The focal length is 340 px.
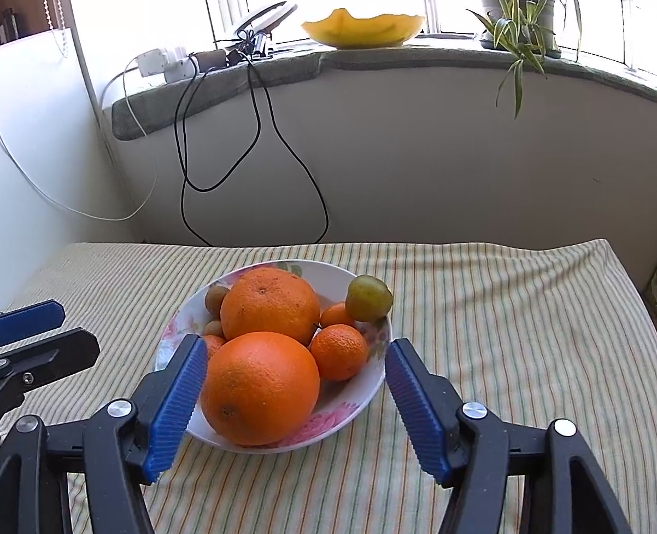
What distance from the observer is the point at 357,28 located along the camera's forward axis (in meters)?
0.369

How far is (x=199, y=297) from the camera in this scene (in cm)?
27.9

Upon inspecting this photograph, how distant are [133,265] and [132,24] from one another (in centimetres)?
60.2

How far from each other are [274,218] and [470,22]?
3.339 feet

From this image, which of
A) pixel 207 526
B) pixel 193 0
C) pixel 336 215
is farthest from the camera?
pixel 193 0

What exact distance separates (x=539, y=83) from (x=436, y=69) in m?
0.159

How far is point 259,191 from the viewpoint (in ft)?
1.823

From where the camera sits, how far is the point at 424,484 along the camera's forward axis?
16.6 centimetres

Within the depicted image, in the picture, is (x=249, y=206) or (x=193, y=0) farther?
(x=193, y=0)

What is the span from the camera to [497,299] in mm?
275

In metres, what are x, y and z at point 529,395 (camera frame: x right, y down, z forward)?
(0.148, 0.093, 0.200)

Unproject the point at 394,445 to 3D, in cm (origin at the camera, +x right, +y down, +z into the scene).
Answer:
(4.5, 11.4, 19.2)

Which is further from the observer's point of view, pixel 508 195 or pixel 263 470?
pixel 508 195

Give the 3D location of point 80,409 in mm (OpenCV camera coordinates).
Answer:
(-216, 131, 218)

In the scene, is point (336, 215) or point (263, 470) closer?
point (263, 470)

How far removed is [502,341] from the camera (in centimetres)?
24.2

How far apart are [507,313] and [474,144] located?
29.0cm

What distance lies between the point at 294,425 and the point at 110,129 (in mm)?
651

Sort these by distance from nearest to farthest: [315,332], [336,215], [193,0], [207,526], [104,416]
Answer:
[104,416]
[207,526]
[315,332]
[336,215]
[193,0]

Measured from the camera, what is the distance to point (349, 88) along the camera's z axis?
426mm

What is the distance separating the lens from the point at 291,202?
559 mm

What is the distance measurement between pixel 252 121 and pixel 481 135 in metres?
0.348

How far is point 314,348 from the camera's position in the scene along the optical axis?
20.8 centimetres
